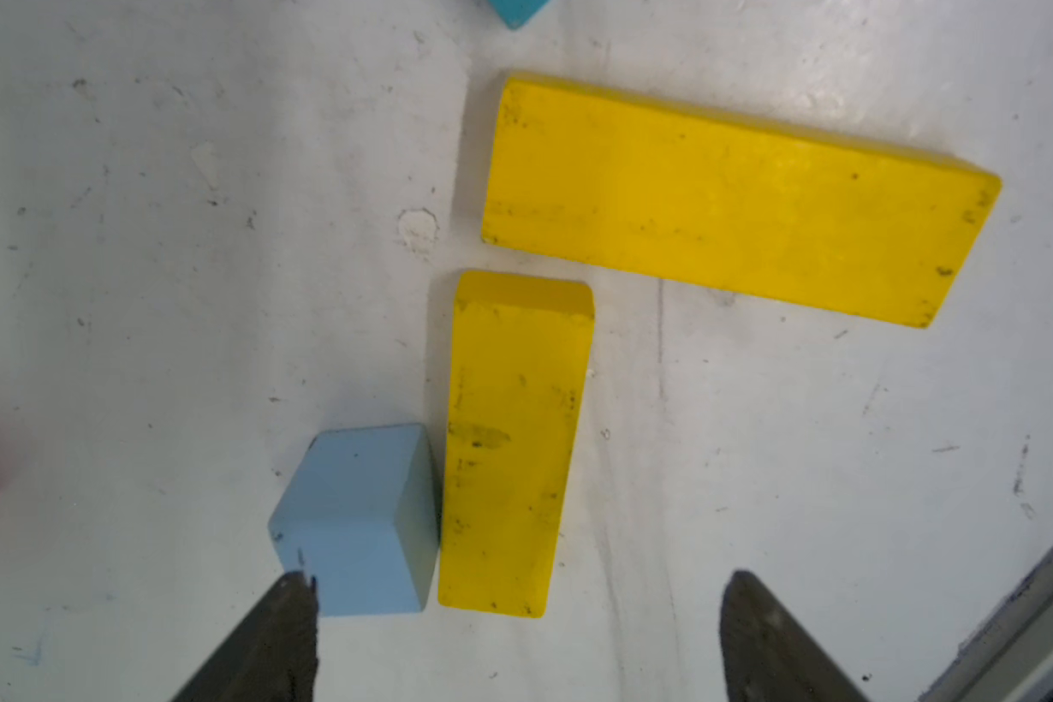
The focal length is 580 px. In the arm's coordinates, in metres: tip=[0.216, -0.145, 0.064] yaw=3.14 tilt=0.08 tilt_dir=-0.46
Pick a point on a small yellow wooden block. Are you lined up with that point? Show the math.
Small yellow wooden block: pixel (524, 324)
Spot straight below the gripper: (514, 435)
Gap right in the picture: about 0.002 m
Gap up in the picture: about 0.027 m
Picture right, in the arm's axes = (cos(yaw), sin(yaw)) = (cos(3.14), sin(3.14)) = (-1.000, 0.002)
Picture up, in the arm's axes = (-sin(yaw), cos(yaw)) = (-0.002, -1.000)
Move = gap right * picture right + gap up * picture up = 0.002 * (-1.000, 0.002) + 0.027 * (-0.002, -1.000) = (-0.002, -0.027) m
Goal = tip + move = (0.216, -0.145) + (-0.002, -0.027) = (0.214, -0.172) m
Distance to move = sqrt((-0.002)^2 + (-0.027)^2) = 0.027 m
Lined up (within 0.02 m)? 0.027 >= 0.02, so no
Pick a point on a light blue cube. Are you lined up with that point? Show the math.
Light blue cube: pixel (353, 520)
Spot straight below the gripper: (514, 435)
Gap right in the picture: about -0.034 m
Gap up in the picture: about -0.011 m
Picture right, in the arm's axes = (cos(yaw), sin(yaw)) = (cos(3.14), sin(3.14)) = (-1.000, 0.002)
Picture up, in the arm's axes = (-sin(yaw), cos(yaw)) = (-0.002, -1.000)
Move = gap right * picture right + gap up * picture up = -0.034 * (-1.000, 0.002) + (-0.011) * (-0.002, -1.000) = (0.034, 0.011) m
Goal = tip + move = (0.216, -0.145) + (0.034, 0.011) = (0.250, -0.134) m
Distance to move = sqrt(0.034^2 + 0.011^2) = 0.036 m
Lined up (within 0.02 m)? 0.036 >= 0.02, so no
